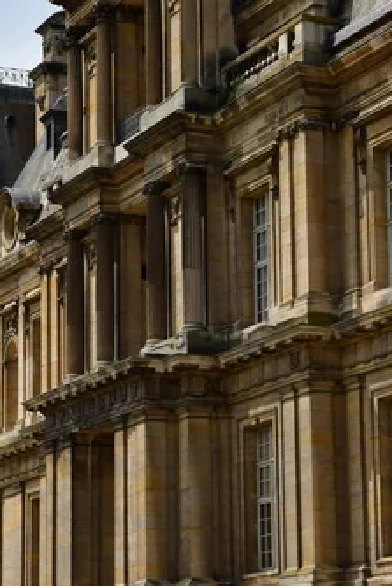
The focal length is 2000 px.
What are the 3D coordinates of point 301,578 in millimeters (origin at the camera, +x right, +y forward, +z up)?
(1693, 31987, -4585)

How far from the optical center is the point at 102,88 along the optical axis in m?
39.5

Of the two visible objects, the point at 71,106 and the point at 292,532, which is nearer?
the point at 292,532

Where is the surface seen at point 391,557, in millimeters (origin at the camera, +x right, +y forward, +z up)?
(3019, 30840, -4093)

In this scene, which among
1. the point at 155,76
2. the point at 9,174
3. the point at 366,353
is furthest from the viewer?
the point at 9,174

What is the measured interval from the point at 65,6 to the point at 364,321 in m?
13.0

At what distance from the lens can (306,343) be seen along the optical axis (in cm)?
3221

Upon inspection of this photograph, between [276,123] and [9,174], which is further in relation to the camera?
[9,174]

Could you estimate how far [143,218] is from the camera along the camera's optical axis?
3856cm

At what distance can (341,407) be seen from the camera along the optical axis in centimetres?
3238

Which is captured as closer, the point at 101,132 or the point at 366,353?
the point at 366,353

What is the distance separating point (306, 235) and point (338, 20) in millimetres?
3932

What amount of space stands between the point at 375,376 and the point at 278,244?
11.4 ft

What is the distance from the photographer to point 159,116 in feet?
120

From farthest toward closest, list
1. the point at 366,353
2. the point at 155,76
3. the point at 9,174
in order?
the point at 9,174, the point at 155,76, the point at 366,353

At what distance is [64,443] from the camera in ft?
127

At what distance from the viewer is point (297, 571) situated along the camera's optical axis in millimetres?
32177

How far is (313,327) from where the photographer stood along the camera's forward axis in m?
32.1

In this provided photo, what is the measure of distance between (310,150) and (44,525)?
11.6m

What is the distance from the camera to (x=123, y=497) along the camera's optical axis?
36.2 meters

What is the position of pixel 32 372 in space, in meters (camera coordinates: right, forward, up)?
(-3.83, 46.79, -1.87)

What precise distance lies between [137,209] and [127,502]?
231 inches

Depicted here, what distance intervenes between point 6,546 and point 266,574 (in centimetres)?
1494
